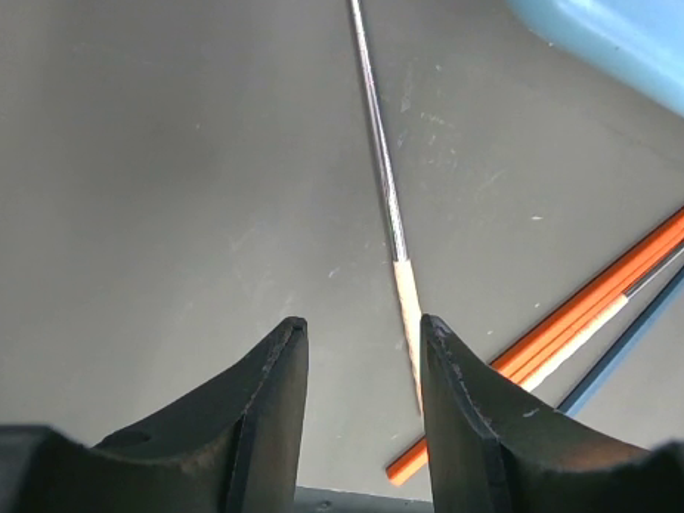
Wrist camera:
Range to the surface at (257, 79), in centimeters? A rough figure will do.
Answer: About 18 cm.
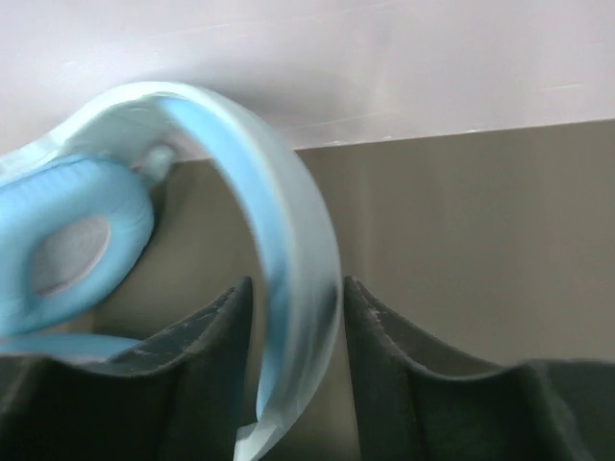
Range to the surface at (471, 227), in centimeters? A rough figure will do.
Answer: About 21 cm.
